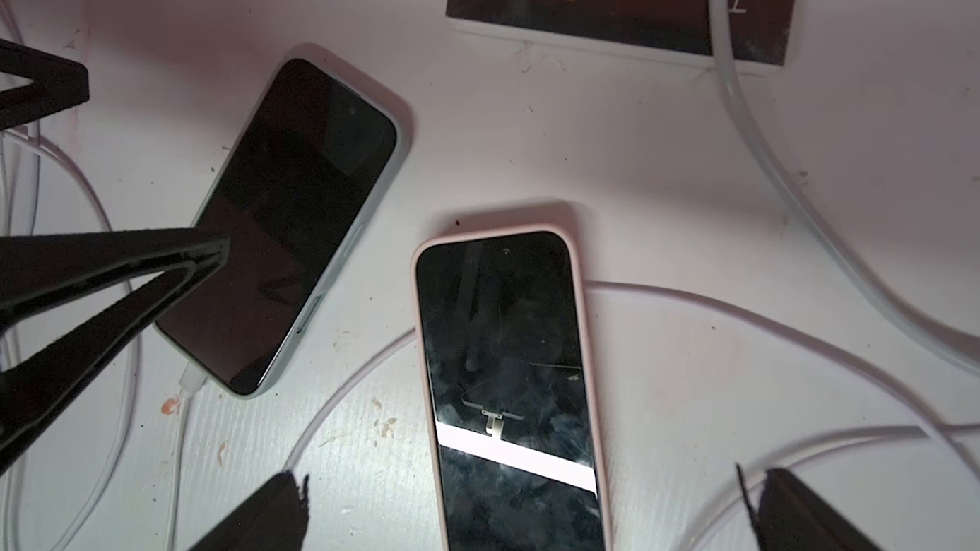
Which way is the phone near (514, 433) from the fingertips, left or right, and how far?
That's 5 millimetres left.

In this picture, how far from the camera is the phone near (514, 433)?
It's 208 millimetres away.

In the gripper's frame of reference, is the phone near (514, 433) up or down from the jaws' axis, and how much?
Move 80 millimetres down.

